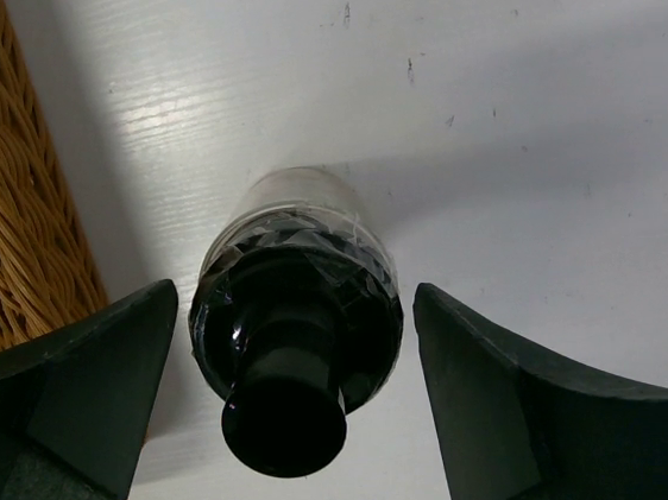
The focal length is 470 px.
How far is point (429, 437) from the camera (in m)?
0.253
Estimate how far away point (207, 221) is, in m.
0.223
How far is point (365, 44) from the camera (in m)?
0.201
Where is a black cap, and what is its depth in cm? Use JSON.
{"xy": [295, 345], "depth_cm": 9.5}
